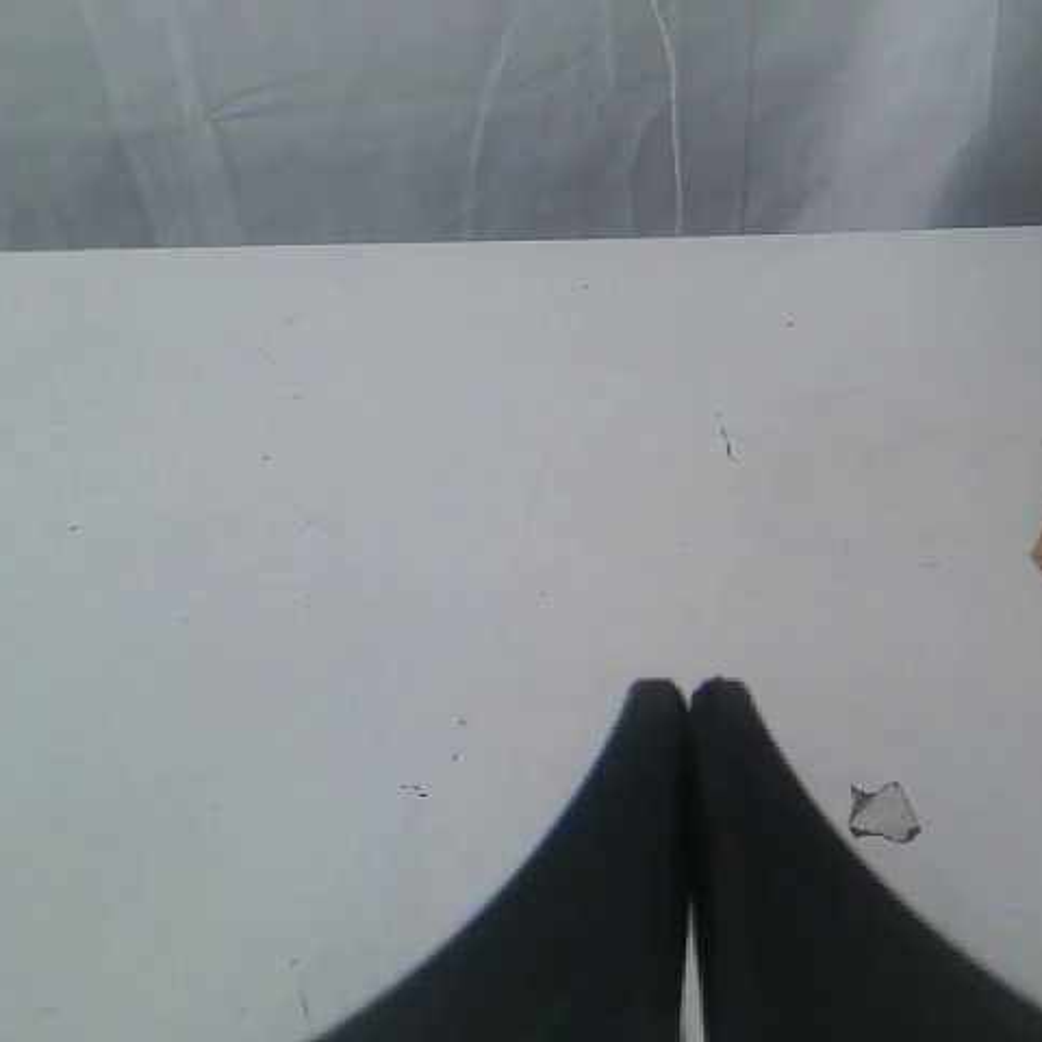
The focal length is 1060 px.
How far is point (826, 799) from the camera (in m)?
0.323
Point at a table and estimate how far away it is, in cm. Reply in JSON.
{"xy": [417, 435], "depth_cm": 50.0}
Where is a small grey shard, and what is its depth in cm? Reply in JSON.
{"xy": [882, 815], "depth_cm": 31.9}
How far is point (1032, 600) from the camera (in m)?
0.406
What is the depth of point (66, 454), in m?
0.484
